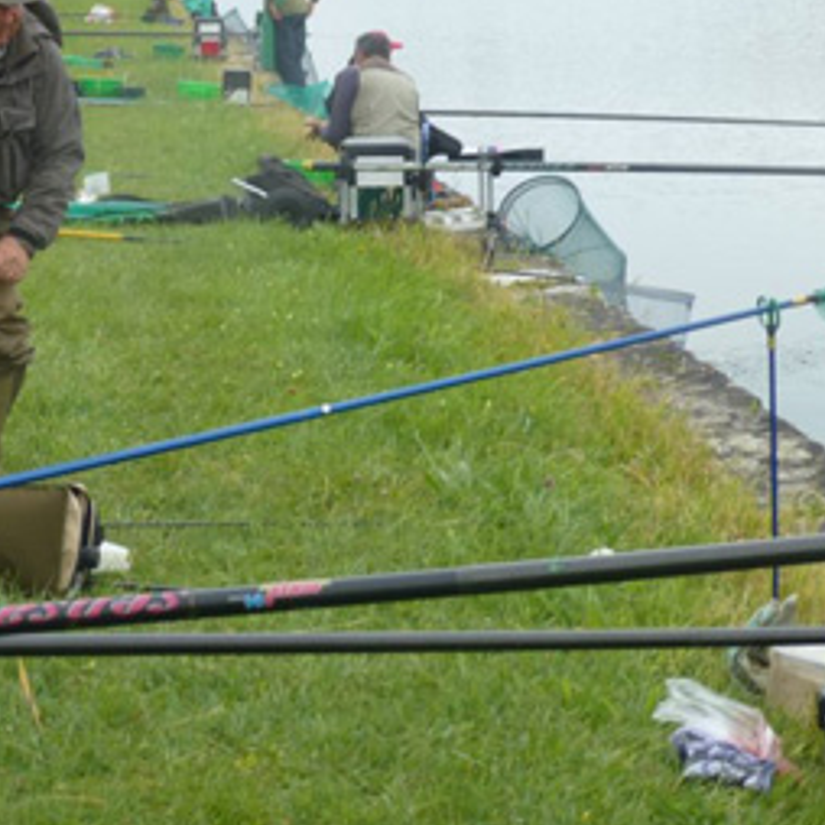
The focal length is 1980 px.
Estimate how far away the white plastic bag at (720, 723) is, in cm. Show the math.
Edges: (655, 708), (785, 761)
Actual size ≈ 34.7 cm
Apparent size = sqrt((785 - 655)^2 + (761 - 708)^2) = 140 px
Distance = focal length * actual size / apparent size = 1980 * 34.7 / 140 = 490.8 cm
